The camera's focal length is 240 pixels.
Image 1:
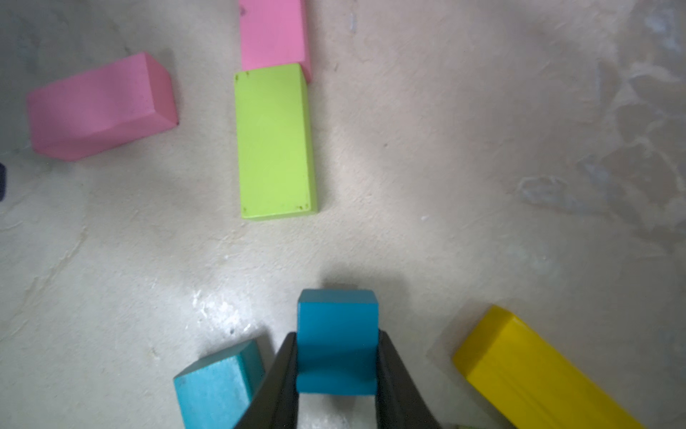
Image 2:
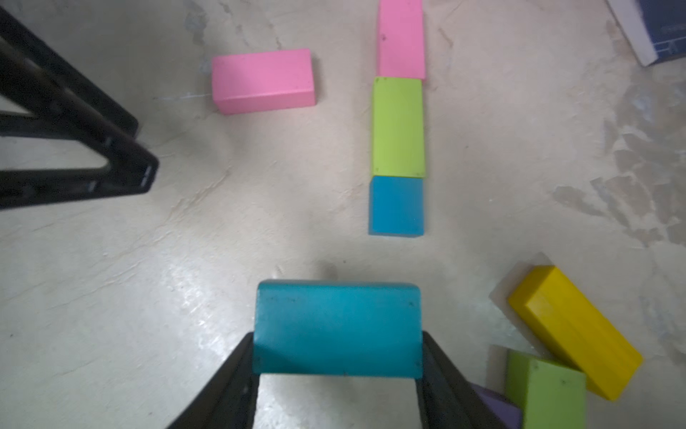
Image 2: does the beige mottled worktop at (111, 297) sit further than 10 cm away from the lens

yes

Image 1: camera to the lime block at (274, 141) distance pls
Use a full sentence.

The estimated depth of the lime block at (274, 141) from the camera is 10.1 cm.

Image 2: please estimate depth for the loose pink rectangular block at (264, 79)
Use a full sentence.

The loose pink rectangular block at (264, 79) has a depth from the camera of 14.7 cm.

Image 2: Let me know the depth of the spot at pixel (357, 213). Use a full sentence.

The spot at pixel (357, 213) is at a depth of 14.8 cm.

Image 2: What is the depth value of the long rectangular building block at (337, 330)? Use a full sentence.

From where the picture was taken, the long rectangular building block at (337, 330) is about 8.8 cm away.

